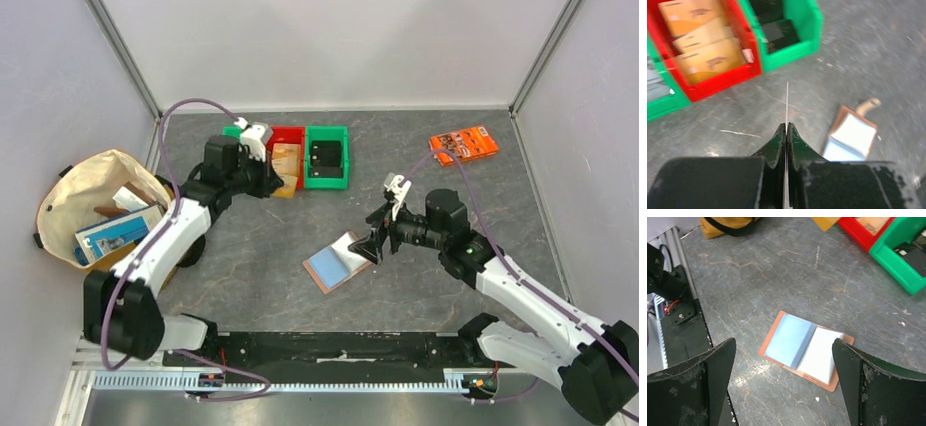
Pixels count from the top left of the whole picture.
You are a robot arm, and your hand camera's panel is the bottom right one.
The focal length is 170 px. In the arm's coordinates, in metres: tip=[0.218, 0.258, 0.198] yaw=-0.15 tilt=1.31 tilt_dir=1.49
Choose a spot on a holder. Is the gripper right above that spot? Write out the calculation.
Holder: at (791, 340)
Spot straight below the gripper: (806, 370)
Error right in the image: about -0.025 m
Error up in the image: about 0.058 m
Image right, in the arm's axes = (cos(yaw), sin(yaw)) = (cos(-0.15), sin(-0.15)) = (0.989, -0.149)
Image up, in the arm's axes = (-sin(yaw), cos(yaw)) = (0.149, 0.989)
Move = error right * image right + error up * image up = -0.025 * (0.989, -0.149) + 0.058 * (0.149, 0.989) = (-0.016, 0.061) m
New position = tip + move = (0.218, 0.258) + (-0.016, 0.061) = (0.202, 0.319) m
Length of the move = sqrt((-0.016)^2 + 0.061^2) = 0.063 m
Lined up (within 0.02 m)? 0.063 >= 0.02, so no
